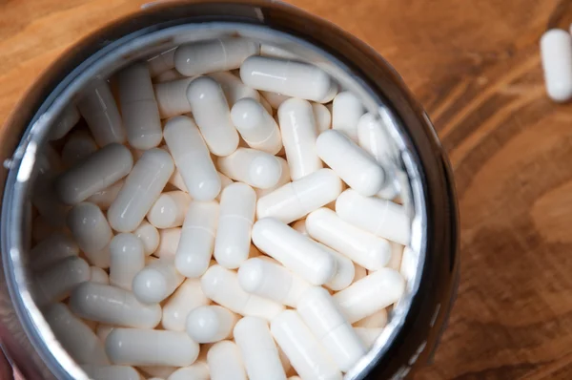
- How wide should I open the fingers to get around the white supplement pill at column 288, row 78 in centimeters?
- about 0.8cm
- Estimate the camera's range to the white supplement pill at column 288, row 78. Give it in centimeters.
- about 25.2cm
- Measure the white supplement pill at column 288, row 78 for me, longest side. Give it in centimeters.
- about 2.2cm
